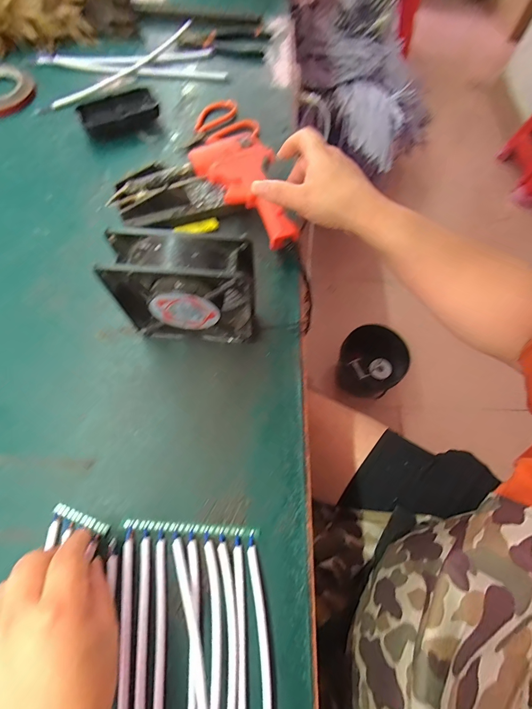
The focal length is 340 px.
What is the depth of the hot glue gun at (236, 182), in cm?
40.8
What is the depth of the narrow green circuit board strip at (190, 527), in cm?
28.9
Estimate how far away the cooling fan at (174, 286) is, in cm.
31.1
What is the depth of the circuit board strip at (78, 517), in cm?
29.1
